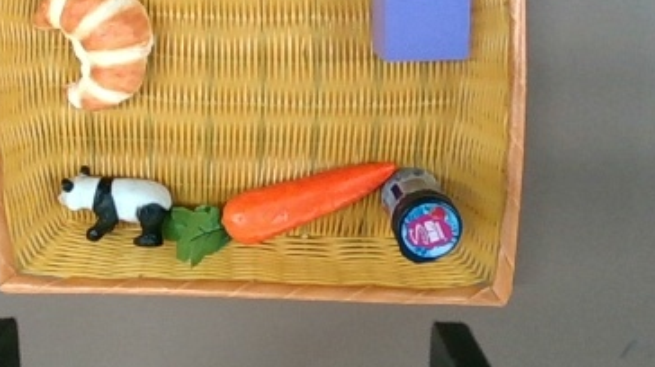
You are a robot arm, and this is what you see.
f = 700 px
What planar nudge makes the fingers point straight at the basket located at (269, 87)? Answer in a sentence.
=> The lateral and vertical move bringing the gripper in line with the basket located at (269, 87) is 10 mm to the right and 37 mm up.
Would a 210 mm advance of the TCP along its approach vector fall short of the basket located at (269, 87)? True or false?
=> True
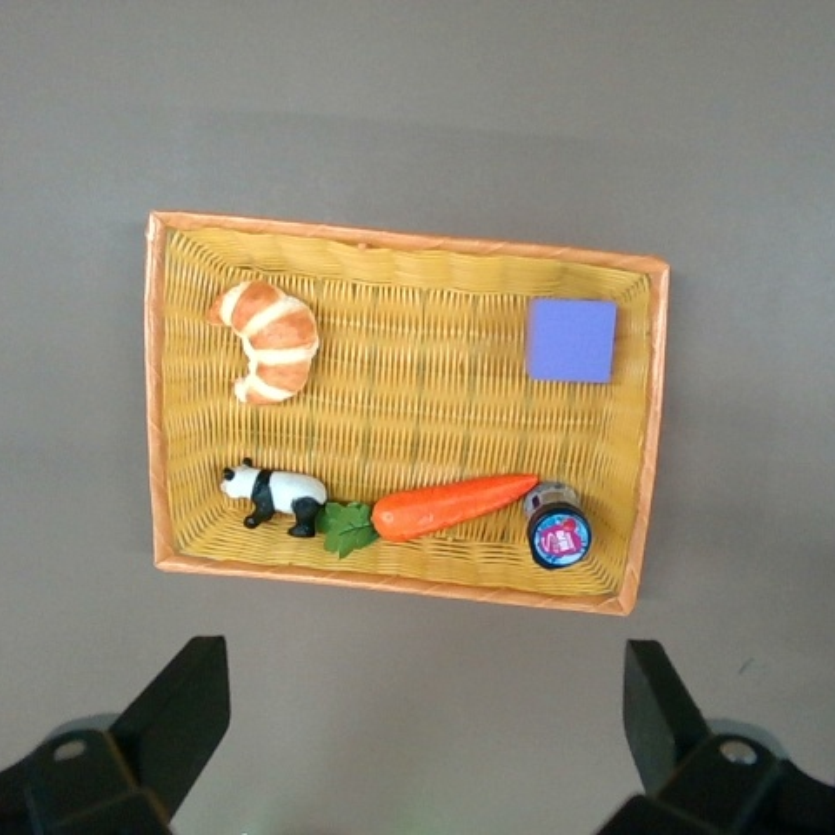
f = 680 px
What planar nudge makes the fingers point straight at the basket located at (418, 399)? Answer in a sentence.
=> The lateral and vertical move bringing the gripper in line with the basket located at (418, 399) is 33 mm to the left and 47 mm up.
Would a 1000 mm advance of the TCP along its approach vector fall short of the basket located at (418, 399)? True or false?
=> False
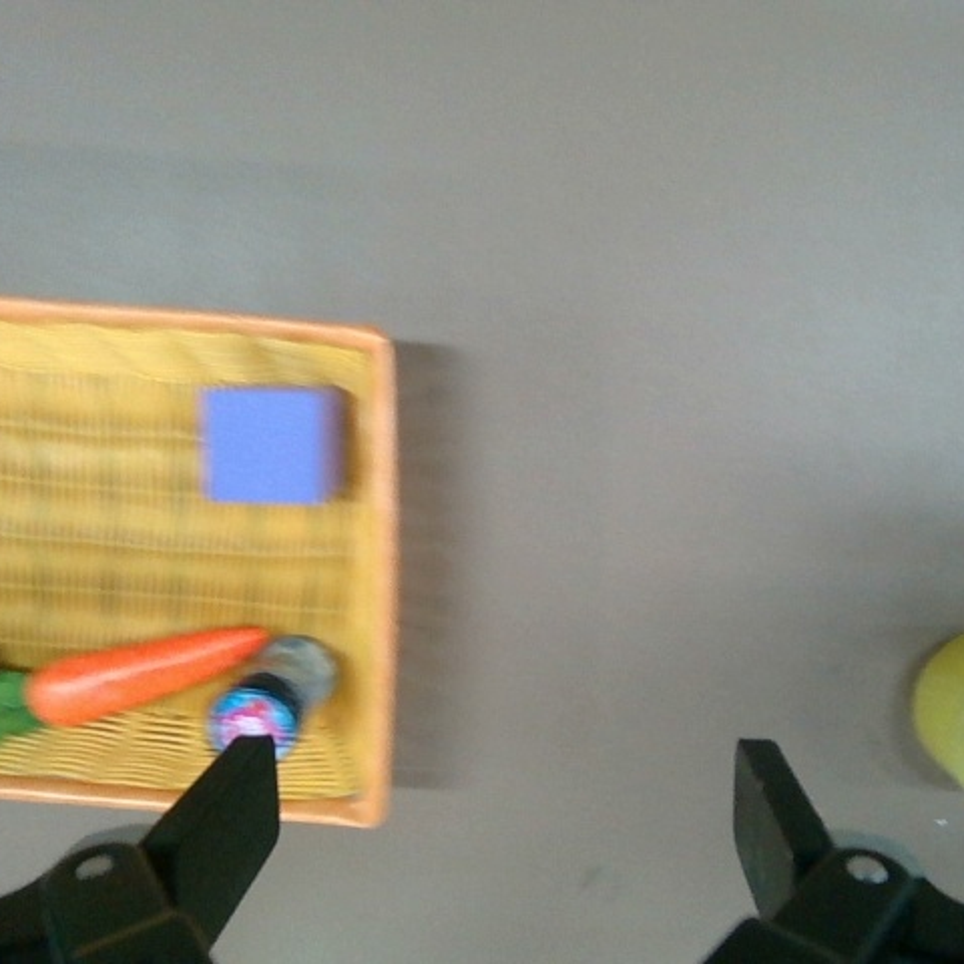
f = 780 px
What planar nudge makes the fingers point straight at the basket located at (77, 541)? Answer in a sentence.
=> The lateral and vertical move bringing the gripper in line with the basket located at (77, 541) is 289 mm to the left and 3 mm up.
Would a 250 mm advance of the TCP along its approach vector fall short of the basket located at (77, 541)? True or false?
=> True
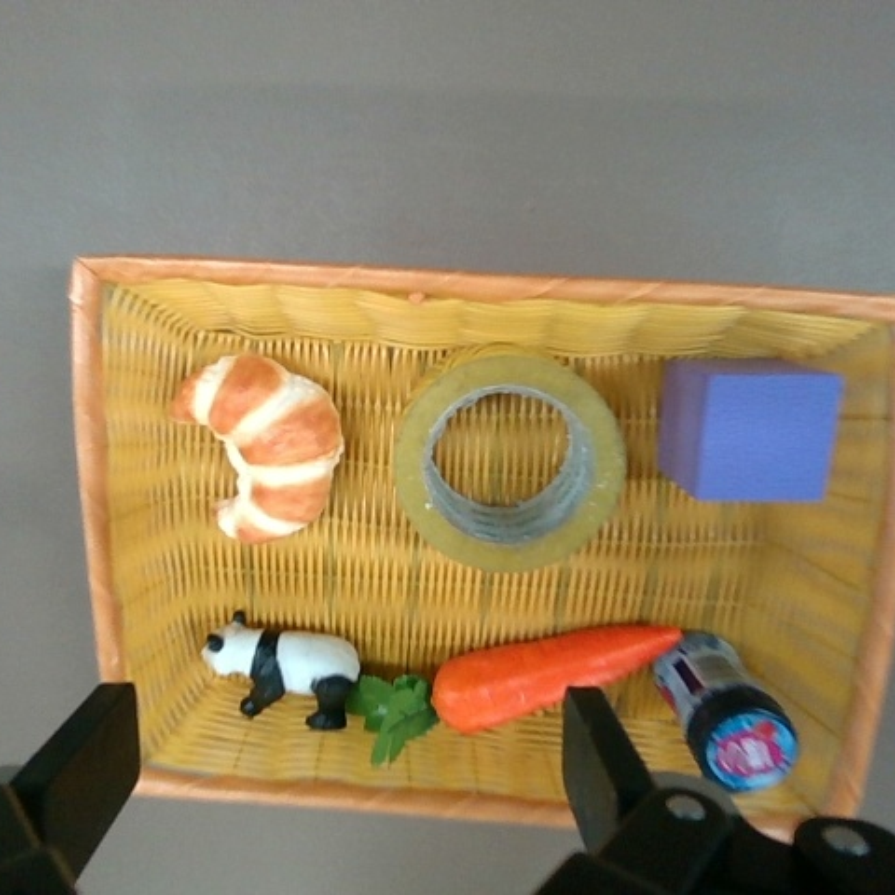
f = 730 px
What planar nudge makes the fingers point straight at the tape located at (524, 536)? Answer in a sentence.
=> The lateral and vertical move bringing the gripper in line with the tape located at (524, 536) is 76 mm to the right and 3 mm up.
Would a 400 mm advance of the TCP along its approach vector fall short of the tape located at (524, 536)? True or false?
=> False
